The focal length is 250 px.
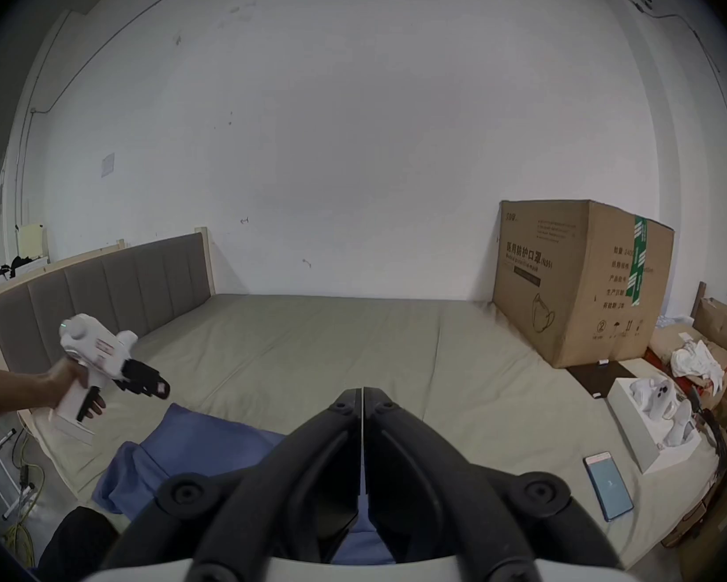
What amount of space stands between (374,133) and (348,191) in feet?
0.962

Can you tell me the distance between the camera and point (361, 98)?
0.920m

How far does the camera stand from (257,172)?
1070 millimetres

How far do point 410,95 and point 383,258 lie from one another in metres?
0.784

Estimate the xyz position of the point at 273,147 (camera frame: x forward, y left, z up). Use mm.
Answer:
(1026, 430, 690)

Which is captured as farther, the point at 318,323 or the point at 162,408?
the point at 318,323

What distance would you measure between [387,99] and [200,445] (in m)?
1.361

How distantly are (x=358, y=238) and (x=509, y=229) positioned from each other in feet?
2.246

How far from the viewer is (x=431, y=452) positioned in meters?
0.064

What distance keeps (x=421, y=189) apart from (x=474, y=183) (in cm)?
24.8

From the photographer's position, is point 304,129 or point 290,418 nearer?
point 290,418

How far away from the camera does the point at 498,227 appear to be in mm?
1044

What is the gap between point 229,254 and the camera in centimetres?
121.3

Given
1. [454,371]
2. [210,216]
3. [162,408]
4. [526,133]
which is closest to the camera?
[162,408]

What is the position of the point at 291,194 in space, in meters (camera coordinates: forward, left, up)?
(1.094, 0.340, 0.453)

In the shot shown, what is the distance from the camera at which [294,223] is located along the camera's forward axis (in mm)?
1135

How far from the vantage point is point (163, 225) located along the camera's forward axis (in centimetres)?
119.2

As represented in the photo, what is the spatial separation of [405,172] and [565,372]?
3.223ft

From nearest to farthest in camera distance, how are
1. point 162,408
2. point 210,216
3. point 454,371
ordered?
point 162,408, point 454,371, point 210,216

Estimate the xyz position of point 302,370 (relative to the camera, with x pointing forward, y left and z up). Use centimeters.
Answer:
(63.6, 16.2, -21.4)

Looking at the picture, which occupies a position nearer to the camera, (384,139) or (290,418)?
(290,418)

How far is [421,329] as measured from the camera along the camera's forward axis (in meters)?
0.876

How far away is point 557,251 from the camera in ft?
2.025
